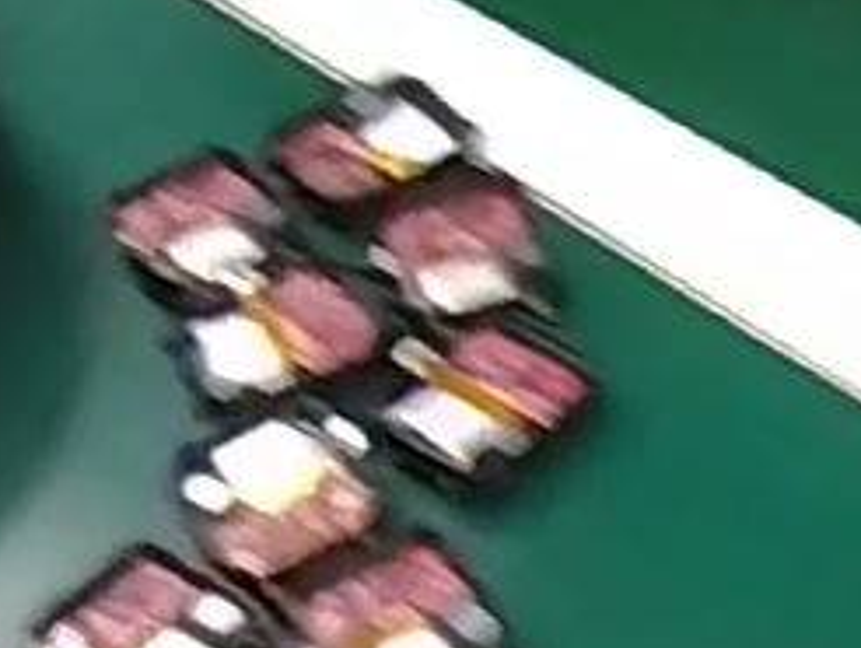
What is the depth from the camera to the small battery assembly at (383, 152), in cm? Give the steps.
Edge pixels: (287, 195), (447, 102)
Real size across the view ≈ 4.5 cm
Size in the image = √((447 − 287)² + (195 − 102)²) = 185 px
Focal length ≈ 2330 px
Depth = focal length × real size / size in the image = 2330 × 4.5 / 185 = 56.7 cm
